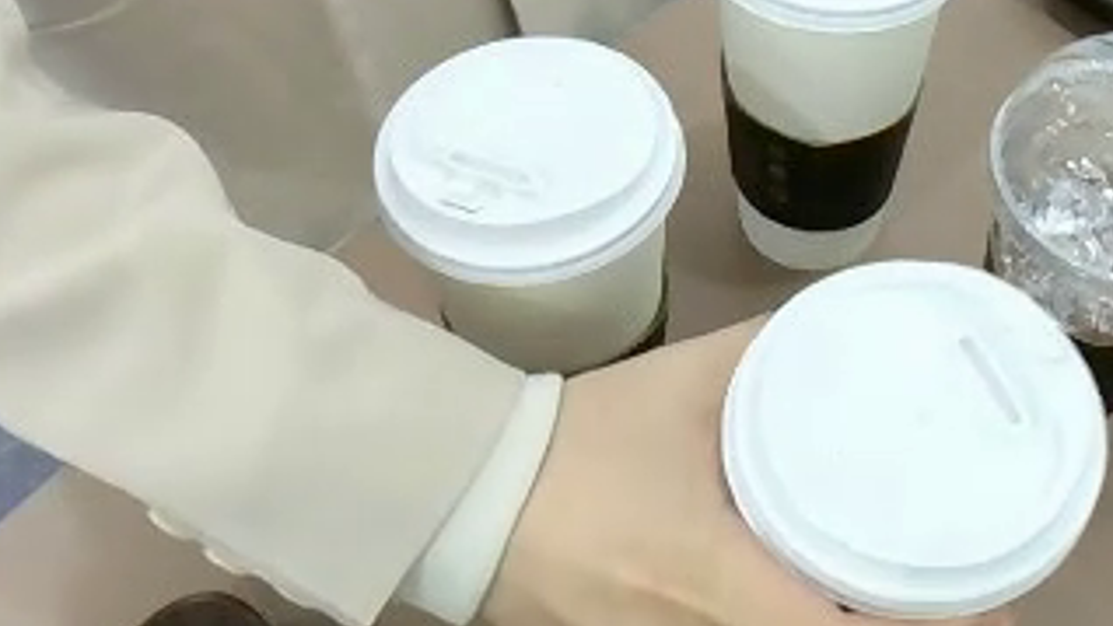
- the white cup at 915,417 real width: 96 mm.
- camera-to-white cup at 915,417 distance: 303 mm.
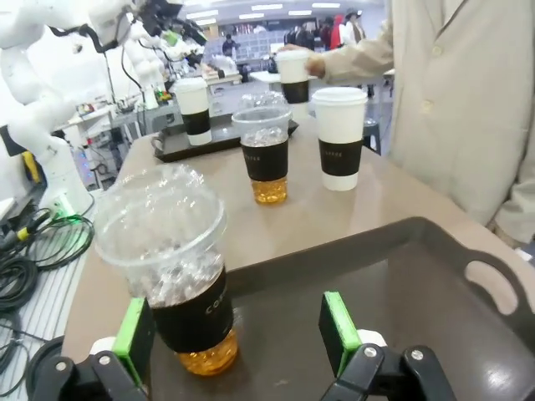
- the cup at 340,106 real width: 71 mm.
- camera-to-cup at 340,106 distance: 425 mm.
